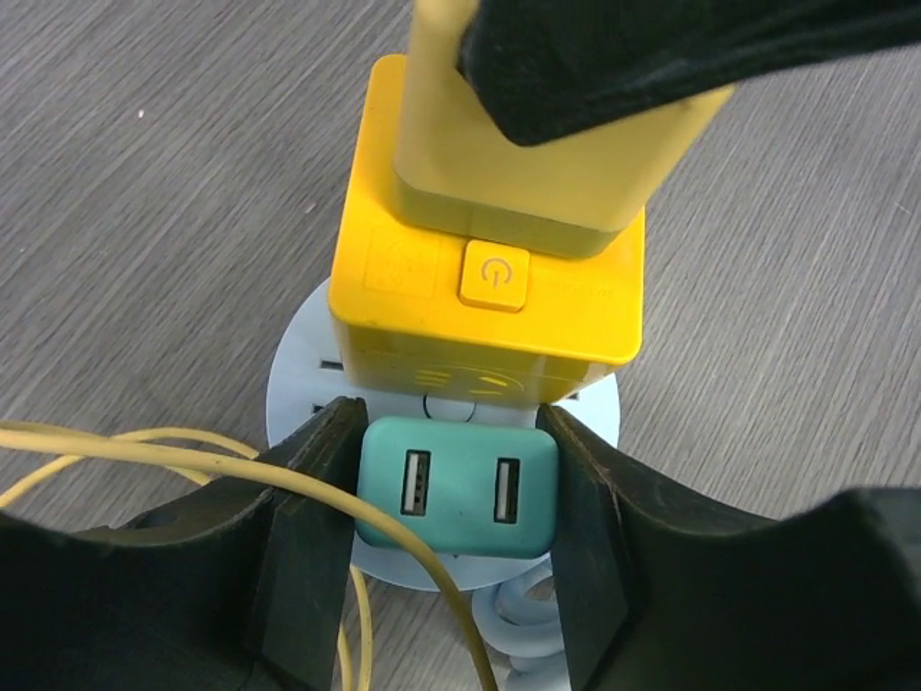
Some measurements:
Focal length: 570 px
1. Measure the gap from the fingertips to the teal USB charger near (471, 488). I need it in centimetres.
roughly 4.0 centimetres
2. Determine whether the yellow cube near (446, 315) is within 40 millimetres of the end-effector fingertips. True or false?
false
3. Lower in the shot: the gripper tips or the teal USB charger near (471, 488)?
the teal USB charger near (471, 488)
